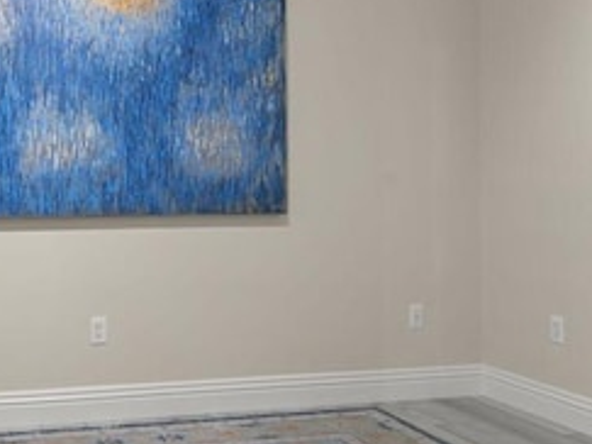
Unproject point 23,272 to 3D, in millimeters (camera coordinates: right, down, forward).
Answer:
(-1182, 222, 3592)

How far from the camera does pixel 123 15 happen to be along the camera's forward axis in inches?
144

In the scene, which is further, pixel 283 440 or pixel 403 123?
pixel 403 123

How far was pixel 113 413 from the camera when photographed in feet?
12.4

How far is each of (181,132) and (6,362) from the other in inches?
50.1

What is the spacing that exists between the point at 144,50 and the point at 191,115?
363 mm

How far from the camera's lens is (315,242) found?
419cm

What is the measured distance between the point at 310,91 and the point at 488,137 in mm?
945

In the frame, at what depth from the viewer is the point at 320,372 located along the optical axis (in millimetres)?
4232

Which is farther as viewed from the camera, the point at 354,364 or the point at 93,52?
the point at 354,364

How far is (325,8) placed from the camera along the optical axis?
417 centimetres

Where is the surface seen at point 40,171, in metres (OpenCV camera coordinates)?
(-1.09, -0.21, 3.53)

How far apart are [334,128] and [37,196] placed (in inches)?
58.3

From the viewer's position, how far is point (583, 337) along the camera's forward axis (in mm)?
3991

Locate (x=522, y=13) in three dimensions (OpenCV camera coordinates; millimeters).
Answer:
(1021, -975, 4222)

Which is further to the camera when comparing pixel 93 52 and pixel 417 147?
pixel 417 147

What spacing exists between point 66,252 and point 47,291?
19cm

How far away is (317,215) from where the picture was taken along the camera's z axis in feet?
13.8

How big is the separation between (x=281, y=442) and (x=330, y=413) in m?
0.53

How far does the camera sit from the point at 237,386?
4.04m

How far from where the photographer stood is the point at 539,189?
419 cm
